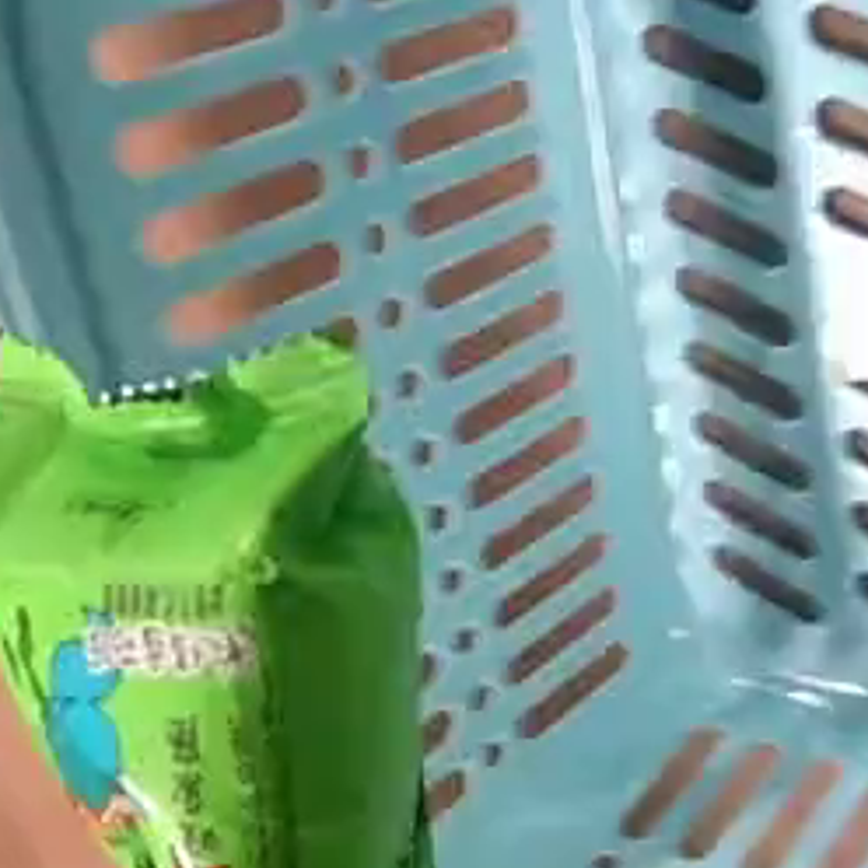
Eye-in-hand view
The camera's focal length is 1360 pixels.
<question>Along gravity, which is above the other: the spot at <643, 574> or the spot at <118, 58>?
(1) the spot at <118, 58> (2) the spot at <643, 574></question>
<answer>1</answer>
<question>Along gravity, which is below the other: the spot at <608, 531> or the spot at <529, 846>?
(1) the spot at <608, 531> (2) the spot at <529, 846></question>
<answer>1</answer>
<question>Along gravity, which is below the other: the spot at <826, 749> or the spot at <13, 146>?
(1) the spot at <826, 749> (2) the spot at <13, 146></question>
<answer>1</answer>
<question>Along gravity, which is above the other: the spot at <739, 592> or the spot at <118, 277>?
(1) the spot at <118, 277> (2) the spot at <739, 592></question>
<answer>1</answer>
